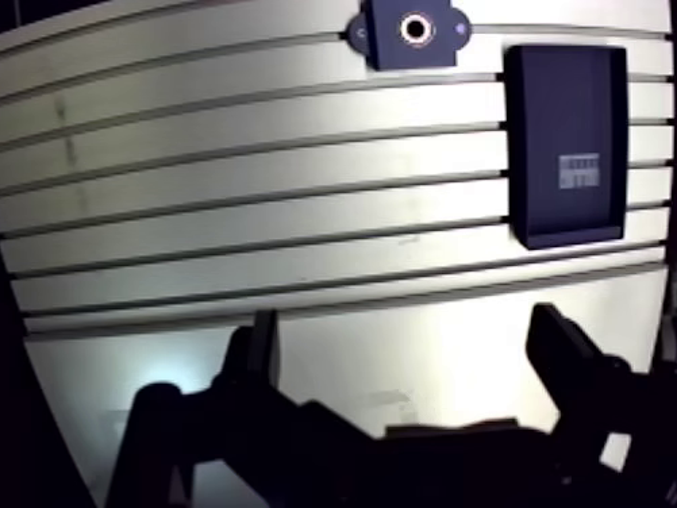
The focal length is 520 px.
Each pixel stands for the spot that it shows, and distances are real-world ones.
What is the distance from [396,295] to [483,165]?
165 millimetres

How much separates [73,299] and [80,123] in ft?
0.66

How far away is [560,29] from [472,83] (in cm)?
12.0

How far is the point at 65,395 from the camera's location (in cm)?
56.1

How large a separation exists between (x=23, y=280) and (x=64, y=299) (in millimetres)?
57

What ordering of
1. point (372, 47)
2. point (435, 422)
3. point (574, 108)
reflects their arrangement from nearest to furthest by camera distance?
point (372, 47)
point (574, 108)
point (435, 422)

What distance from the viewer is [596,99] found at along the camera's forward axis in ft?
1.59

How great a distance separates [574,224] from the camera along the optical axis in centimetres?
53.0

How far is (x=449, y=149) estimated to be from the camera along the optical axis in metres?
0.50

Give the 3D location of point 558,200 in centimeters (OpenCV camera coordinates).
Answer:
(23.7, -5.7, 52.1)

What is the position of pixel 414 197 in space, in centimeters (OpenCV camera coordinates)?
(7.6, -5.6, 51.8)

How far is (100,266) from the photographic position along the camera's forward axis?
52.5cm

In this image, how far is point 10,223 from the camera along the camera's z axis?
497 millimetres

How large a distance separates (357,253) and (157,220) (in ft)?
0.69

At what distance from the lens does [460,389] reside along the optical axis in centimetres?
59.3

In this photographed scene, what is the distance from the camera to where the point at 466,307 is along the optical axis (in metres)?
0.56

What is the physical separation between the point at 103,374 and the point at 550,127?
569 mm

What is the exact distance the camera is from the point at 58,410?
1.867ft

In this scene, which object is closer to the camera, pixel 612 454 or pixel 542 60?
pixel 542 60

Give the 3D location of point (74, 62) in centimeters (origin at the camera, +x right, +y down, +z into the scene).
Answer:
(-26.2, -19.4, 44.6)

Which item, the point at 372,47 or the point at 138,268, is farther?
the point at 138,268

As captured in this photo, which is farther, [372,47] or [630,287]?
[630,287]

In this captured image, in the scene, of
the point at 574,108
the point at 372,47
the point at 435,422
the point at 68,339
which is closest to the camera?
the point at 372,47
